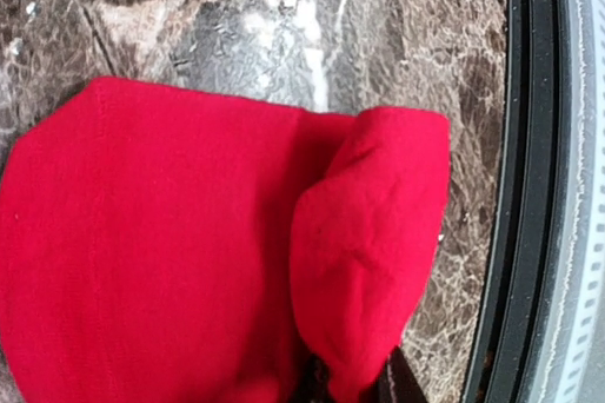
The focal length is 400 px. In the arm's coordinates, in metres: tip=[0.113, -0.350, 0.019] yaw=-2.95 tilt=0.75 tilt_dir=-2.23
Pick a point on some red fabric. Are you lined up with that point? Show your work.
Red fabric: at (190, 240)
Going straight down, the gripper lands at: (332, 344)
Offset right in the image ≈ -0.036 m
Offset up in the image ≈ 0.034 m
Image right, in the arm's axes = (cos(yaw), sin(yaw)) = (cos(-2.95), sin(-2.95)) = (-0.982, -0.190)
Image up, in the arm's axes = (-sin(yaw), cos(yaw)) = (0.190, -0.982)
Move = offset right × image right + offset up × image up = -0.036 × (-0.982, -0.190) + 0.034 × (0.190, -0.982) = (0.042, -0.027) m
New position = tip + move = (0.113, -0.350) + (0.042, -0.027) = (0.155, -0.377) m
Distance to move = √(0.042² + (-0.027)²) = 0.050 m
Lined up (within 0.02 m)? 0.050 ≥ 0.02, so no
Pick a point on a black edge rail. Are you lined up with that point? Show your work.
Black edge rail: at (514, 299)
Going straight down, the gripper lands at: (332, 344)
Offset right in the image ≈ 0.089 m
Offset up in the image ≈ -0.009 m, after correcting for the viewing angle (in raw pixels, the point is above the landing spot)
Image right, in the arm's axes = (cos(yaw), sin(yaw)) = (cos(-2.95), sin(-2.95)) = (-0.982, -0.190)
Image up, in the arm's axes = (-sin(yaw), cos(yaw)) = (0.190, -0.982)
Move = offset right × image right + offset up × image up = 0.089 × (-0.982, -0.190) + (-0.009) × (0.190, -0.982) = (-0.089, -0.008) m
New position = tip + move = (0.113, -0.350) + (-0.089, -0.008) = (0.024, -0.358) m
Distance to move = √((-0.089)² + (-0.008)²) = 0.089 m
Lined up (within 0.02 m)? 0.089 ≥ 0.02, so no
